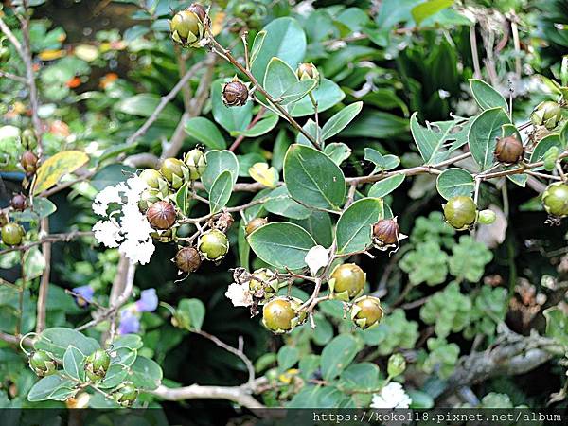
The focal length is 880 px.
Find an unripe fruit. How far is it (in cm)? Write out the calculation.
Pixel: (282, 314)
Opposite edges: (262, 320), (304, 312)
Apparent size = √((304 - 262)² + (320 - 312)²) = 43 px
Physical size ≈ 1.3 cm
Depth = focal length · physical size / apparent size = 880 · 1.3 / 43 = 26.6 cm
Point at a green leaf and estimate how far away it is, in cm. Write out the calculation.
Pixel: (281, 244)
Opposite edges: (247, 239), (309, 249)
Apparent size = √((309 - 247)² + (249 - 239)²) = 63 px
Physical size ≈ 2.1 cm
Depth = focal length · physical size / apparent size = 880 · 2.1 / 63 = 29.3 cm
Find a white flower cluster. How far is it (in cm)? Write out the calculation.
Pixel: (124, 221)
Opposite edges: (115, 186), (135, 261)
Apparent size = √((135 - 115)² + (261 - 186)²) = 78 px
Physical size ≈ 2.7 cm
Depth = focal length · physical size / apparent size = 880 · 2.7 / 78 = 30.5 cm
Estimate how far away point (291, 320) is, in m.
0.267
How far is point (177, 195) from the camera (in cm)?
29.8
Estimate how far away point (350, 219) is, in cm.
29.2
